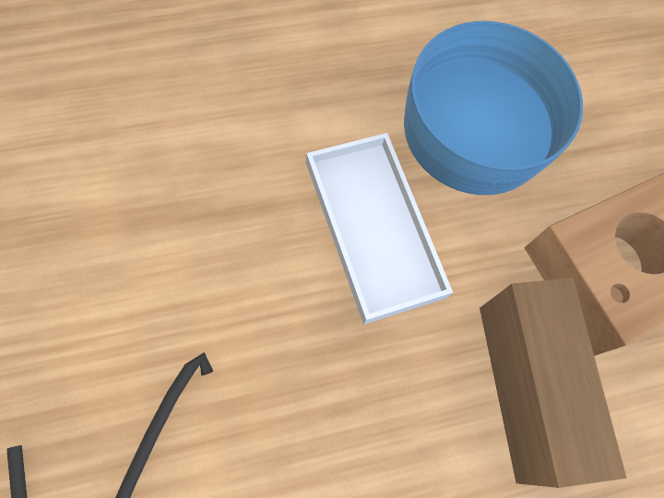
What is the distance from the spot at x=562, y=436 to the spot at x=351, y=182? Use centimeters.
16.3
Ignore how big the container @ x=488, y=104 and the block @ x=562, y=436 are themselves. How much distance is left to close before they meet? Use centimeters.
6.0
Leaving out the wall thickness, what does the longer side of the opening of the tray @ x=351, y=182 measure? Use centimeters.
9.1
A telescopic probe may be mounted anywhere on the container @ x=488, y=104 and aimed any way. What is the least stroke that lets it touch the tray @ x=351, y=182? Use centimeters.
1.1
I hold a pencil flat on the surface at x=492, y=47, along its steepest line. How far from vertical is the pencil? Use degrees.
5
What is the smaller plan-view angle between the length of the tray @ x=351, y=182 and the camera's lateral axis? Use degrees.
71
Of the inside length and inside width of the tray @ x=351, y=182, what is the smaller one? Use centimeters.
4.2
